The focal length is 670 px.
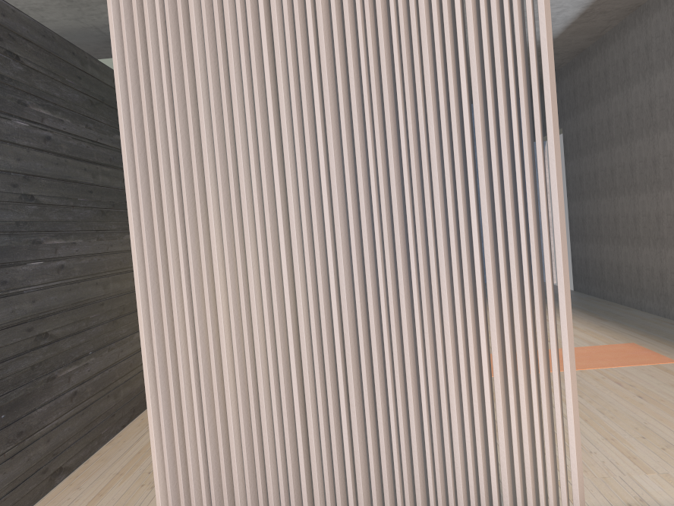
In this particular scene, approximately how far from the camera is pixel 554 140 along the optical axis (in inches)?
66.8

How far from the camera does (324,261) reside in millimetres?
1744

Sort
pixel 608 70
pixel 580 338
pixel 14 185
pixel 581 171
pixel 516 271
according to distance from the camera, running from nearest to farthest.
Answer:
pixel 516 271 → pixel 14 185 → pixel 580 338 → pixel 608 70 → pixel 581 171

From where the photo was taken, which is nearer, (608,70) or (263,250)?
(263,250)

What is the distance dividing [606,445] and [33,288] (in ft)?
8.52

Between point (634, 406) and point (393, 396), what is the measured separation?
2.24m

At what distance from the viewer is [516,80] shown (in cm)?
172

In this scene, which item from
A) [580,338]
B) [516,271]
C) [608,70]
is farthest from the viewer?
[608,70]

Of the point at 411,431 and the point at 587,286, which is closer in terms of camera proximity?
the point at 411,431

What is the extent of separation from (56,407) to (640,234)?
5373 mm

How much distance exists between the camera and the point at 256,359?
1.75m

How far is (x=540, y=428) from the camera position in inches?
68.7

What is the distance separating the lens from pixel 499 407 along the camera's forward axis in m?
1.72

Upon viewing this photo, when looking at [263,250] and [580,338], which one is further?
[580,338]

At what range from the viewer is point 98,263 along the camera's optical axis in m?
3.69

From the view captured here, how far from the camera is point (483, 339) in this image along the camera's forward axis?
1.72 meters

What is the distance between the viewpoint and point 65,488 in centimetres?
296

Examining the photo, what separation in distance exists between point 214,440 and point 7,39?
6.95 feet

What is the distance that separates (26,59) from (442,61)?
220 cm

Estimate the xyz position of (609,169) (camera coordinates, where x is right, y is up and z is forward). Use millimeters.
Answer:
(2833, 873, 7029)

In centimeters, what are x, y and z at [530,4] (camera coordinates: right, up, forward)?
(48, 62, 168)

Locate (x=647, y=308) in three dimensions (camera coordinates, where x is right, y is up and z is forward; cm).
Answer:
(292, -52, 634)

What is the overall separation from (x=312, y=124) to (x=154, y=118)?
1.33ft
